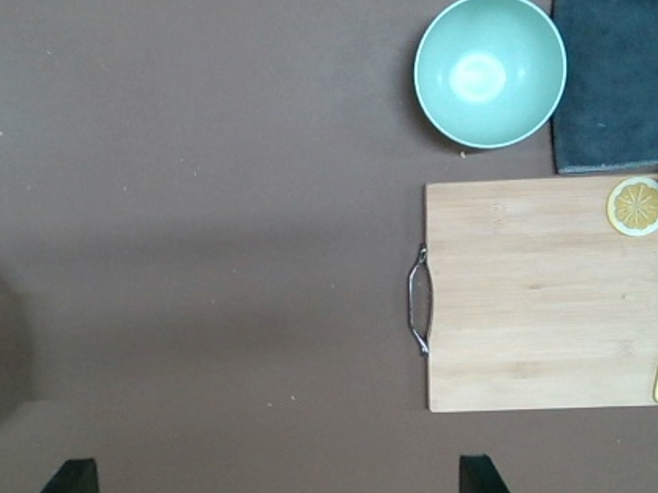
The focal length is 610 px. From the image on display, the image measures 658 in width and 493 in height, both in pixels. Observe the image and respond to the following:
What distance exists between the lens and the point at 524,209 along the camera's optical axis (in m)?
0.600

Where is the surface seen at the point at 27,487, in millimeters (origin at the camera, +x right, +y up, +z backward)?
(-335, -268, -672)

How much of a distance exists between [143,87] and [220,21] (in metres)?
0.100

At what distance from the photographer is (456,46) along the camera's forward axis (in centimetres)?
56.9

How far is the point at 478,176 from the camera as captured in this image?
60.5 centimetres

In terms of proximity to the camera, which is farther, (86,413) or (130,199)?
(86,413)

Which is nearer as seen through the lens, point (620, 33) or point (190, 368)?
point (620, 33)

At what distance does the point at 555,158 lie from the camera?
1.956 feet

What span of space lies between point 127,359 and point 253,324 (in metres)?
0.141

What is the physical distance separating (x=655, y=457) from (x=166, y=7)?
680mm

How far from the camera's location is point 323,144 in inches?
23.69

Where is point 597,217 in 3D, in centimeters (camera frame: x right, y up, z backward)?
(26.2, 2.9, -60.0)

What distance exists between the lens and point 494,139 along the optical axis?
56.0 centimetres

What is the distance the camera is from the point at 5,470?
66.9 cm

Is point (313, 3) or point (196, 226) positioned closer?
point (313, 3)

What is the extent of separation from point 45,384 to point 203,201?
0.875 feet

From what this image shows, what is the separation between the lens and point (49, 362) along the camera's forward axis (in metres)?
0.647

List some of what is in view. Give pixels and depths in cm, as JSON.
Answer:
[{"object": "wooden cutting board", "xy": [554, 293], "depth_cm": 61.3}]
